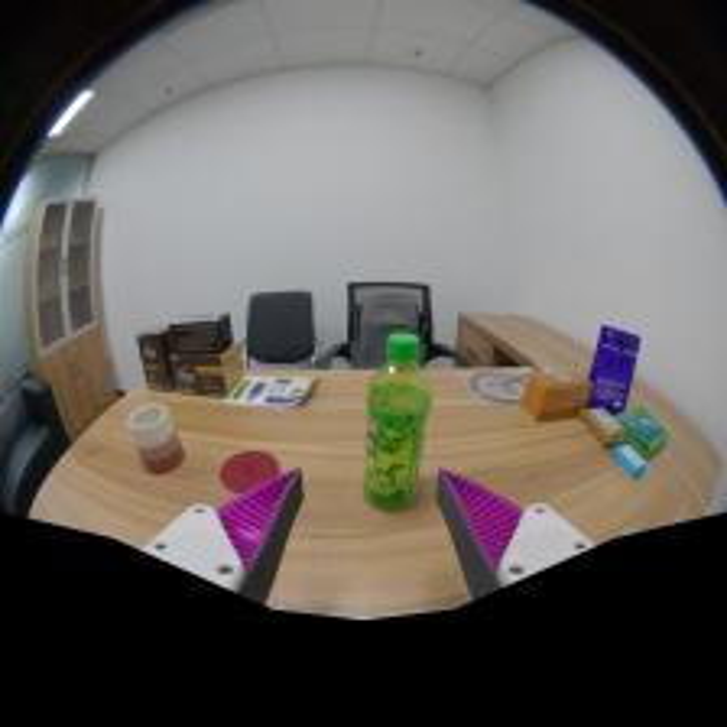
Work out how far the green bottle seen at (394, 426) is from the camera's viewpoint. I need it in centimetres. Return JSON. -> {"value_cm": 25.2}
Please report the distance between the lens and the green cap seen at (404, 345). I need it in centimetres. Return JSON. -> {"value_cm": 24.2}
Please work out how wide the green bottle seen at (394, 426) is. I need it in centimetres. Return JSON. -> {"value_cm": 5.2}
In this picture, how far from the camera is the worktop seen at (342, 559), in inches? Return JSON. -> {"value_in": 9.2}
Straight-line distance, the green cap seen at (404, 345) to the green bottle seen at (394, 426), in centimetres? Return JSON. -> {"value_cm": 7.4}
